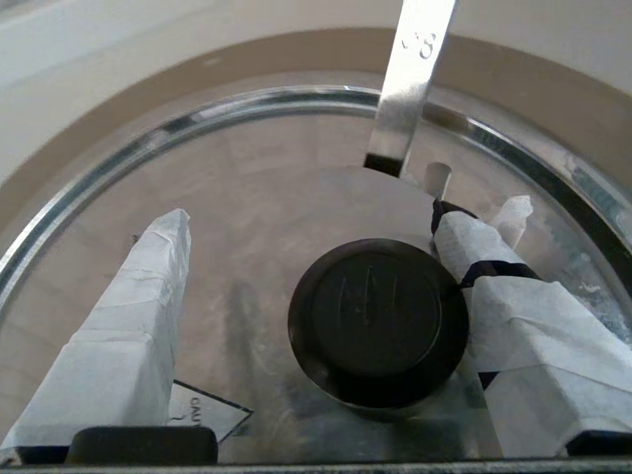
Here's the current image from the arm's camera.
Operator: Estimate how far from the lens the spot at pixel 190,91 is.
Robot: approx. 0.196 m
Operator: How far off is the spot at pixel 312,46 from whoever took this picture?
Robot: approx. 0.202 m
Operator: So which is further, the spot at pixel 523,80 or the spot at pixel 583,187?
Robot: the spot at pixel 523,80
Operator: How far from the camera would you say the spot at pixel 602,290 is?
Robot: approx. 0.139 m
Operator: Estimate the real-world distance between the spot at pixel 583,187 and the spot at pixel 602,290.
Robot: approx. 0.035 m
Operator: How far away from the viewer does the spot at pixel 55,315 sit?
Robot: approx. 0.157 m
